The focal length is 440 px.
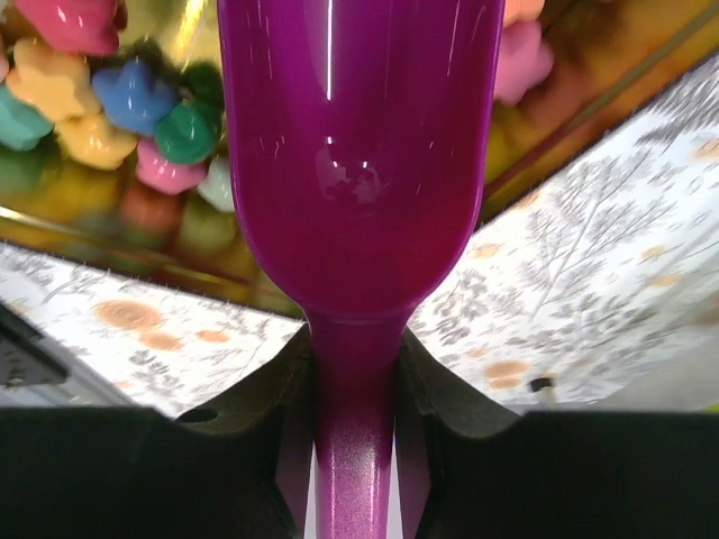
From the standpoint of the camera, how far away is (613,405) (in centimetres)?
31.1

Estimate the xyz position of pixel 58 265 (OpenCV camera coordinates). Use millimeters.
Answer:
(-158, -5, 229)

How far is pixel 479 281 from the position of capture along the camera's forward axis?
0.868ft

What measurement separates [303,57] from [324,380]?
75 mm

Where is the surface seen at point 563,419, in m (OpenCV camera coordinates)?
(0.016, 0.011, 0.034)

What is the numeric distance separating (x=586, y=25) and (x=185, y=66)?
4.59 inches

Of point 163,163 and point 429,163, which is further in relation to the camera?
point 163,163

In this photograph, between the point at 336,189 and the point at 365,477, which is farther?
the point at 365,477

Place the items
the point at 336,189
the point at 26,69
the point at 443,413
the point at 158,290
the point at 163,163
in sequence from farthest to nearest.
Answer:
the point at 158,290
the point at 163,163
the point at 26,69
the point at 336,189
the point at 443,413

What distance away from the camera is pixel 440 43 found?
0.291 ft

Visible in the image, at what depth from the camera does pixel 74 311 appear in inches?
10.63

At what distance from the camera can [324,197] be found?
9.7 cm

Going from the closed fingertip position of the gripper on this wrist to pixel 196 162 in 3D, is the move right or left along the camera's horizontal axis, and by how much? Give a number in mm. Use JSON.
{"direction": "left", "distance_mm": 55}

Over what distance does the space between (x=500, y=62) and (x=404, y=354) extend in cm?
8.4

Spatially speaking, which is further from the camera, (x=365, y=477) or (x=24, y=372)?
(x=24, y=372)

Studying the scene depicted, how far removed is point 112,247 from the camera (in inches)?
7.11

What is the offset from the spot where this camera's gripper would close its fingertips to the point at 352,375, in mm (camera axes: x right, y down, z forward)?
(-1, 6, -38)

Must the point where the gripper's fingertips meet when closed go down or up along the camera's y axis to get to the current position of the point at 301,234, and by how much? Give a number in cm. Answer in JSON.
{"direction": "up", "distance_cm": 2.8}

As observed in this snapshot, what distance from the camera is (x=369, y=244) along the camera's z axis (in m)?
0.101

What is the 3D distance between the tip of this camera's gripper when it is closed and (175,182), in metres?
0.084

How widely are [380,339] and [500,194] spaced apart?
64 millimetres

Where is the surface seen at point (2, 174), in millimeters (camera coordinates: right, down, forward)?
(-122, -34, 149)

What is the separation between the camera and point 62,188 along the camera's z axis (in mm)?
160

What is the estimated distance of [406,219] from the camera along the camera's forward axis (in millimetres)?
101

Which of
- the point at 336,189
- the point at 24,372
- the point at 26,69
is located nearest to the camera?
the point at 336,189

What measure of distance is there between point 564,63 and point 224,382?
0.352 meters

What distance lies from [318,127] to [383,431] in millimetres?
79
